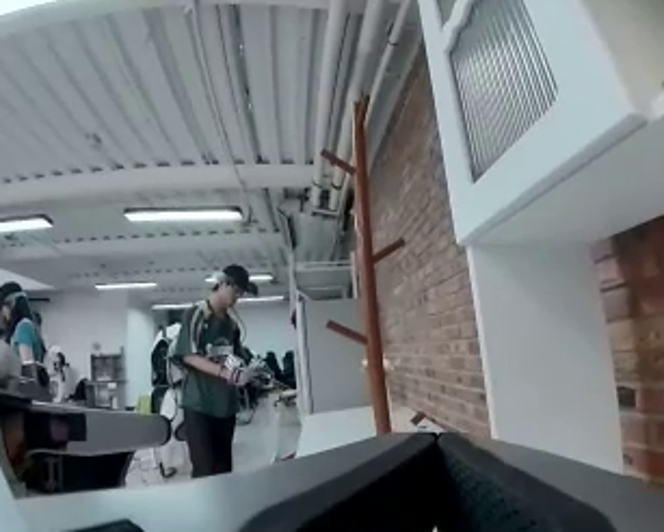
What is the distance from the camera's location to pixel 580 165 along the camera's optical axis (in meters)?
0.211

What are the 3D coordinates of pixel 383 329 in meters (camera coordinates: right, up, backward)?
(0.364, -0.465, -2.351)

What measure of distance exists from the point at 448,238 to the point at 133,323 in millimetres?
6696

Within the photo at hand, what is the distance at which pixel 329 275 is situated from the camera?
3.261 meters

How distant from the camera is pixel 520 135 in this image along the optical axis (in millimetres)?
282

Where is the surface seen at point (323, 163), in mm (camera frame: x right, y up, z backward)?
(-89, 825, -2657)

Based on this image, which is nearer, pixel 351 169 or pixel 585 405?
pixel 585 405

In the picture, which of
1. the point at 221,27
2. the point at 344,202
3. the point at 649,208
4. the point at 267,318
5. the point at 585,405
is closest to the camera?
the point at 649,208

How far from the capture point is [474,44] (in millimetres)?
364

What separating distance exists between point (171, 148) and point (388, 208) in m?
2.196

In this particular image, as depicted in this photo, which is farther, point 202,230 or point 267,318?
point 267,318

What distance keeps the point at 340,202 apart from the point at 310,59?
141.8cm

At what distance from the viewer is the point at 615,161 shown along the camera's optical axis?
0.638ft

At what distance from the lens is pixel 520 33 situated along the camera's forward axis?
0.871 feet

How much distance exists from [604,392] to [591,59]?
47.8 centimetres

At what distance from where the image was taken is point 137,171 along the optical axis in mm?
3272

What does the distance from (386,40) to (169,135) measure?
2.157m

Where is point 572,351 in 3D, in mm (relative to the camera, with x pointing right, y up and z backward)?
(347, -130, -387)

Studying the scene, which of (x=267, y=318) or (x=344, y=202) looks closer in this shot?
(x=344, y=202)

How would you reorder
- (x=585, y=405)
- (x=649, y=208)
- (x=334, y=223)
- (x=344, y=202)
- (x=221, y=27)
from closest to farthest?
(x=649, y=208)
(x=585, y=405)
(x=221, y=27)
(x=344, y=202)
(x=334, y=223)

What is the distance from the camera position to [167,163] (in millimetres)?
3276

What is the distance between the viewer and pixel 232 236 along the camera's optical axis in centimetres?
483.9

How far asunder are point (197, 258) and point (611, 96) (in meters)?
5.754
